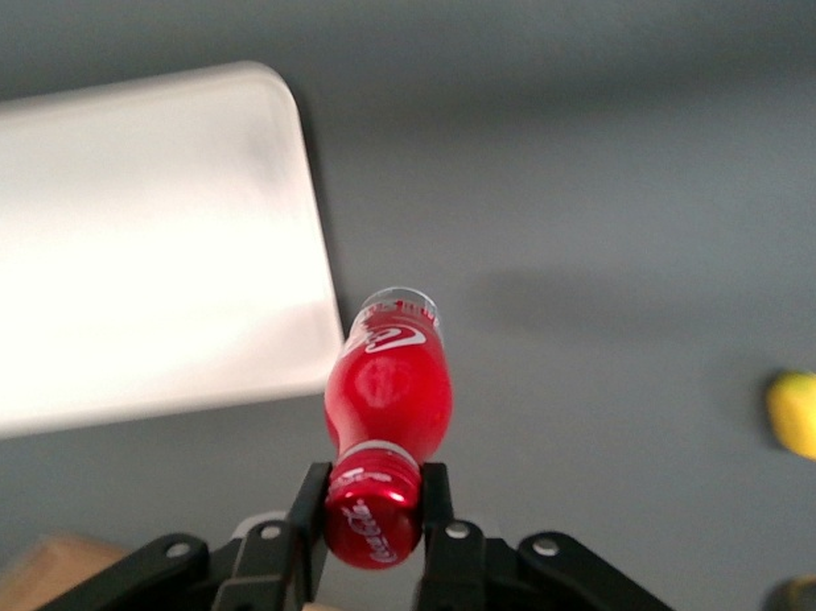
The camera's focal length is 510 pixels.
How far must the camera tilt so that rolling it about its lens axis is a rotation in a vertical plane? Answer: 76 degrees
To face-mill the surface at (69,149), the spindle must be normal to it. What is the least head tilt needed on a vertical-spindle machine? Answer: 0 degrees
